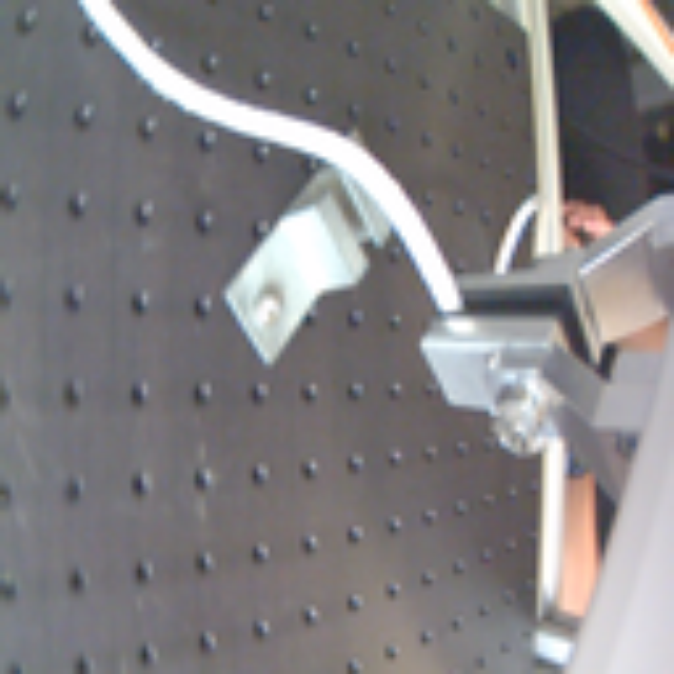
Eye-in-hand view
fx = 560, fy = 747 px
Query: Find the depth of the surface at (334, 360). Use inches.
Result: 9.6 in
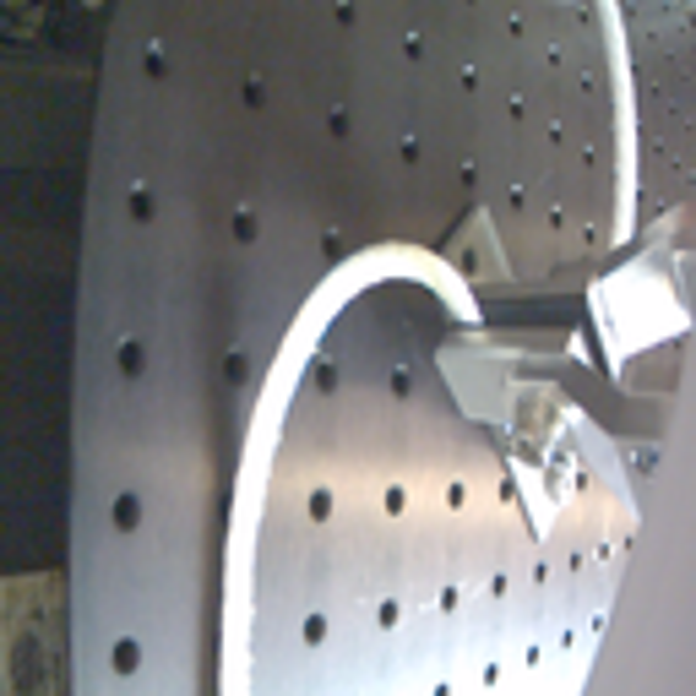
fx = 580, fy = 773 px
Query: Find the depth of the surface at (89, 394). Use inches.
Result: 4.3 in
